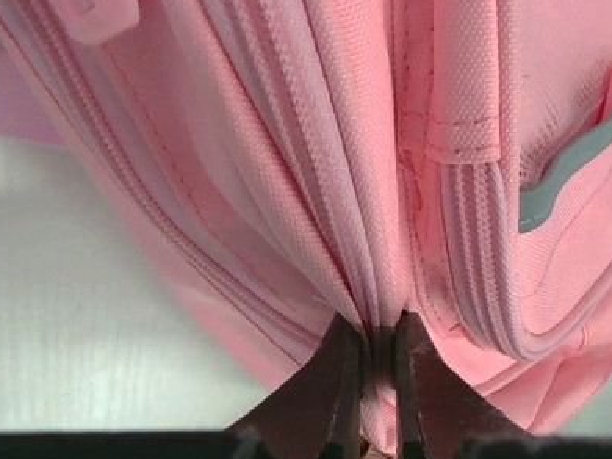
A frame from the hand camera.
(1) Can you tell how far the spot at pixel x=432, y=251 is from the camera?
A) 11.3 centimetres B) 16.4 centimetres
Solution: B
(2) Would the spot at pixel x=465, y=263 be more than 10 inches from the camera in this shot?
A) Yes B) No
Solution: B
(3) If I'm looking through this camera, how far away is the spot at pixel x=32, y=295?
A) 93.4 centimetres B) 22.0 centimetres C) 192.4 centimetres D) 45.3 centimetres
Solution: B
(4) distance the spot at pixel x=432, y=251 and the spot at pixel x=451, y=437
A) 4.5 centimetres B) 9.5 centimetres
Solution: B
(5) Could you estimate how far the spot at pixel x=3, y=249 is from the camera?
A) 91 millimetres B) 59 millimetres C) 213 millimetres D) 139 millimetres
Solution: C
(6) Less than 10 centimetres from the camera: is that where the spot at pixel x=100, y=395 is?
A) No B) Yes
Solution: A
